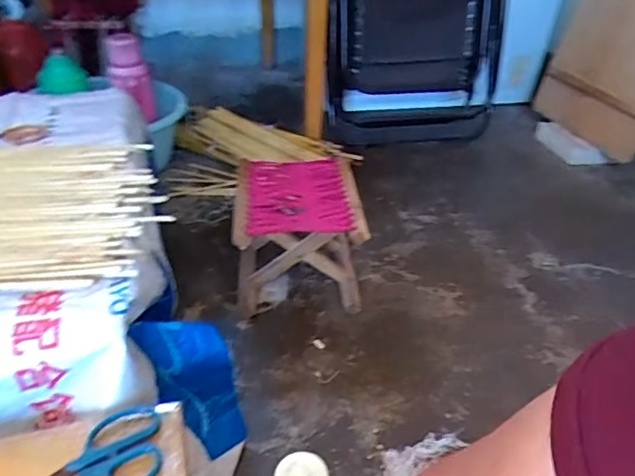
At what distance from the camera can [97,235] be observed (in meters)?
0.763

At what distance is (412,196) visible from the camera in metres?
1.493

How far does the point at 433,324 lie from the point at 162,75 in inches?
70.49

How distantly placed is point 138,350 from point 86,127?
57.3 centimetres

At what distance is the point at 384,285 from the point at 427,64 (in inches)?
37.80

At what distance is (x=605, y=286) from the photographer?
1.219 m

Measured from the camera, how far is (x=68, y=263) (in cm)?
71.2

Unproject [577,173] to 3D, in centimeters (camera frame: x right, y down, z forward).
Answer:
(84.5, -20.8, 164.8)

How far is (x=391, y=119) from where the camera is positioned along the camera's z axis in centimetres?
181.5

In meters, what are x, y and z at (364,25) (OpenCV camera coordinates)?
(0.147, -0.666, 1.590)

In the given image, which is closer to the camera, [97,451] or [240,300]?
[97,451]

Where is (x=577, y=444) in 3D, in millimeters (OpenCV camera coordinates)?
(102, 81, 198)

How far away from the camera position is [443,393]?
0.938 m

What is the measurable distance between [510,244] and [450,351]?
17.64 inches

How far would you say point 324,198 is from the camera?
1.056 meters

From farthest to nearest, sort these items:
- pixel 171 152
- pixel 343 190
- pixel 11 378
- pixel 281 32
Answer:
pixel 281 32
pixel 171 152
pixel 343 190
pixel 11 378

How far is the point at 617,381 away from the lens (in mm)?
198

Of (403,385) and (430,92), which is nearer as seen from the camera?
(403,385)

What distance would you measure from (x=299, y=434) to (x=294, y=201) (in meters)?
0.460

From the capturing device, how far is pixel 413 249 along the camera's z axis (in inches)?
49.86

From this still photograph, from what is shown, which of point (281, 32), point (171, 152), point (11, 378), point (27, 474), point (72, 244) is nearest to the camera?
point (27, 474)

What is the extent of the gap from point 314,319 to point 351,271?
15.3cm

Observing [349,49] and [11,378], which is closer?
[11,378]
